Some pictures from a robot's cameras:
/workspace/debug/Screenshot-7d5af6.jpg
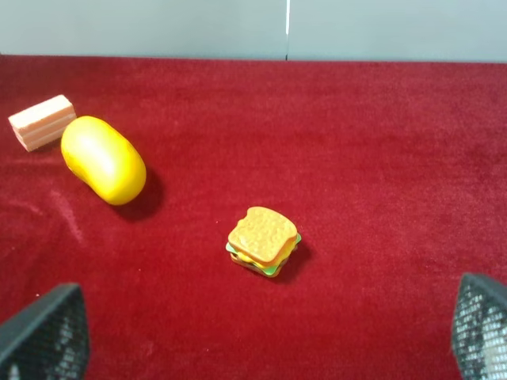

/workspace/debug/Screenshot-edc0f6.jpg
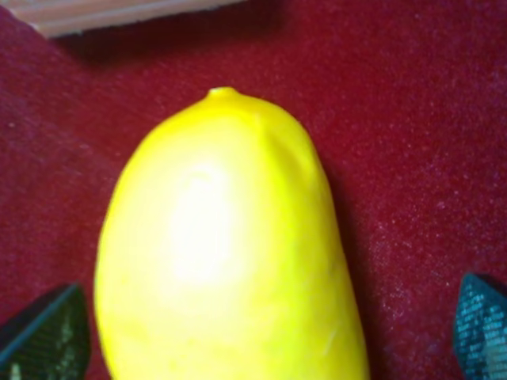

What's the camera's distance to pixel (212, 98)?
That's 11.5cm.

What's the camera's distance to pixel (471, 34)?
Around 14.6cm.

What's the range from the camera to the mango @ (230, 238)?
It's roughly 9.5cm from the lens.

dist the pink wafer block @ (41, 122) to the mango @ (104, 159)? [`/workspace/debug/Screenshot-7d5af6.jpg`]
My estimate is 12.3cm.

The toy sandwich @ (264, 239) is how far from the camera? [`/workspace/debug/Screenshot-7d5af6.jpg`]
The camera is 42.6cm from the toy sandwich @ (264, 239).

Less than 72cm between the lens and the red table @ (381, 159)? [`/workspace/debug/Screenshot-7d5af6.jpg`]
Yep.

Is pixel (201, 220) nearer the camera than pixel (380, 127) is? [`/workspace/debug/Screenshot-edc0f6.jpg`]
Yep.

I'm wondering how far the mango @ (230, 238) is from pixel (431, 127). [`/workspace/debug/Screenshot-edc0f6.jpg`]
Just about 8.2cm.

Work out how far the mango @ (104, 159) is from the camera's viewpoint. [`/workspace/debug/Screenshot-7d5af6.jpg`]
I'd say 46.3cm.

